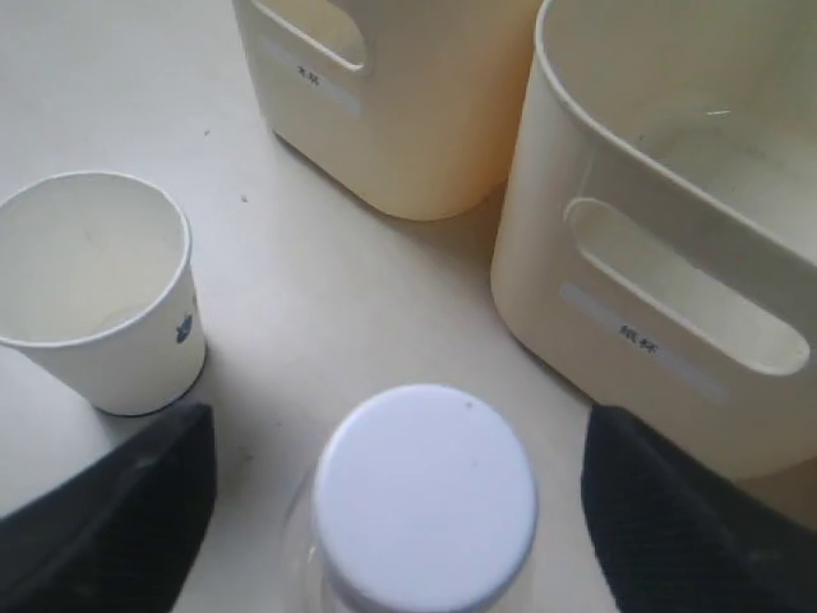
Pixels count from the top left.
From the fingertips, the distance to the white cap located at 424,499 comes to 1.7 cm.
